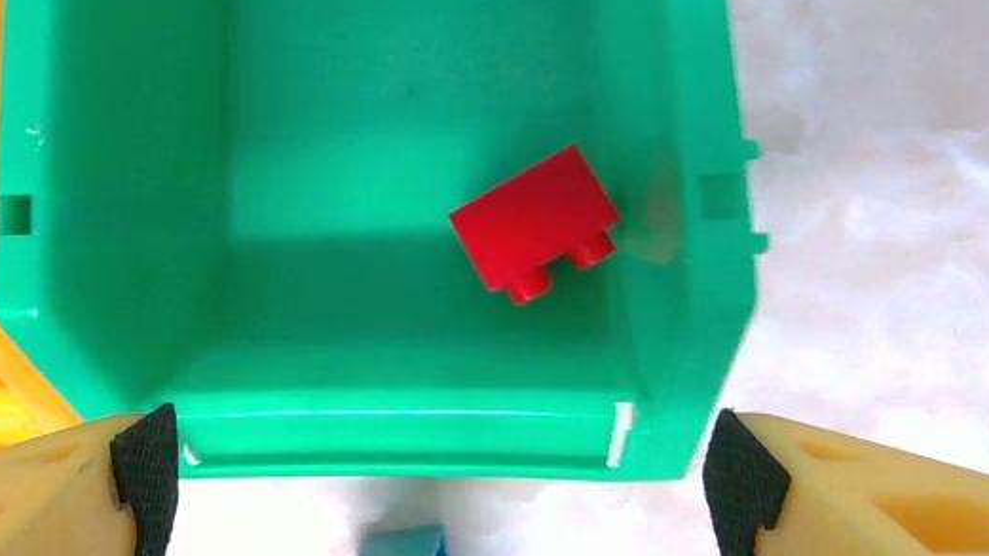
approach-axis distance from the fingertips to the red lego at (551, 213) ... 2.6 in.
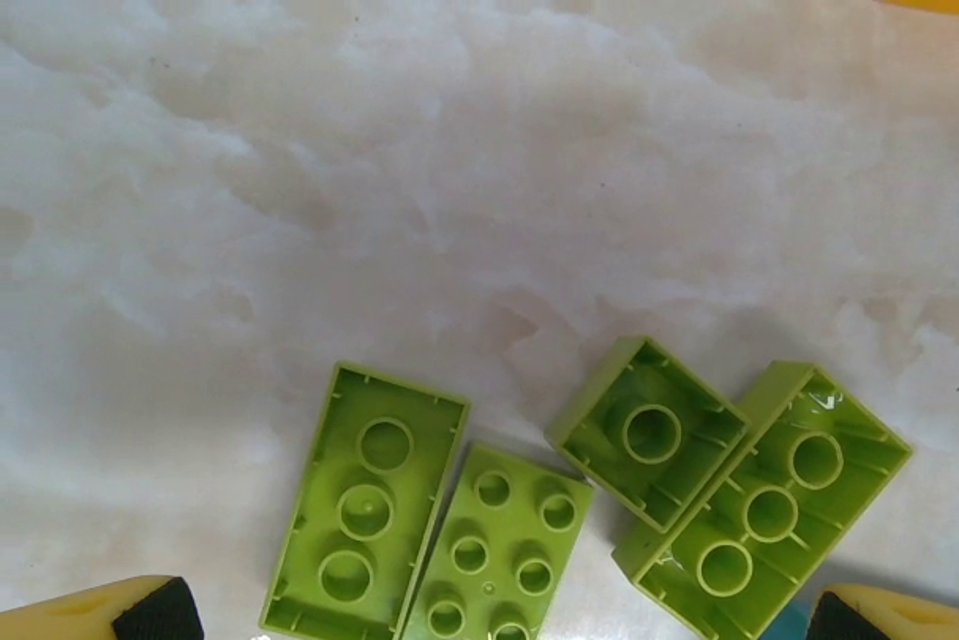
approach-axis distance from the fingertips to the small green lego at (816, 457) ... 2.1 in.
